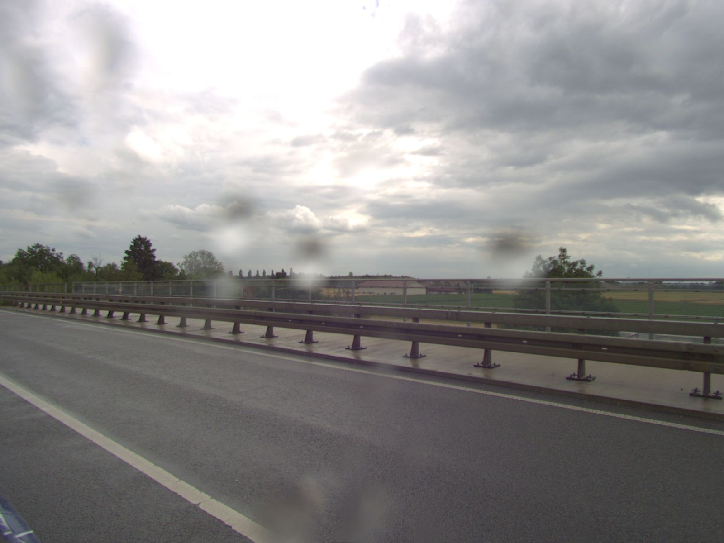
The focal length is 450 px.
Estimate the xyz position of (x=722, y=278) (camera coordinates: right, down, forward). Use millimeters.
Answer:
(6037, 112, 7793)

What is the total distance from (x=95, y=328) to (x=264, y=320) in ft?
23.3

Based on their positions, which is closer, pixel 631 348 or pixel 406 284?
pixel 631 348

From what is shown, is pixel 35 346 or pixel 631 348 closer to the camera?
pixel 631 348

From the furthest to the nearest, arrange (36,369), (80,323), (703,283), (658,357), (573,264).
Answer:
(573,264), (80,323), (703,283), (36,369), (658,357)

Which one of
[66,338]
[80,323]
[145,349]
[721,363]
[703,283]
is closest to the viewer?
[721,363]

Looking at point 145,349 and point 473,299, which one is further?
point 473,299

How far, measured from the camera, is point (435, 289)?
442 inches

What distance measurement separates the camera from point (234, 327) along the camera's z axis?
435 inches

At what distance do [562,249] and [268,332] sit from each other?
3185 cm

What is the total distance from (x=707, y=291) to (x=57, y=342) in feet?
44.4

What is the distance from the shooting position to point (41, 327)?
47.1ft

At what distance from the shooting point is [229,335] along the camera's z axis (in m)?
11.0

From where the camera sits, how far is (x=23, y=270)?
244 ft

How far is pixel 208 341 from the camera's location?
10383 mm

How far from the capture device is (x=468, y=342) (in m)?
6.90

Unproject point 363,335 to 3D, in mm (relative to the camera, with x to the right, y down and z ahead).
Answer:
(14, 1121, 8179)

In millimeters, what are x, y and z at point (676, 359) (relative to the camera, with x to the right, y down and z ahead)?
(3587, 981, 5299)

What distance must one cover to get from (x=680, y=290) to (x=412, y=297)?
569 centimetres

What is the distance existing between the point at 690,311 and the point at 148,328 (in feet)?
42.9

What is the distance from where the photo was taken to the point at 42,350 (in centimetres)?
935

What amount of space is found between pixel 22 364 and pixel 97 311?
10201 mm

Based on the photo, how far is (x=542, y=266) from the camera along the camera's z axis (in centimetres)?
3707
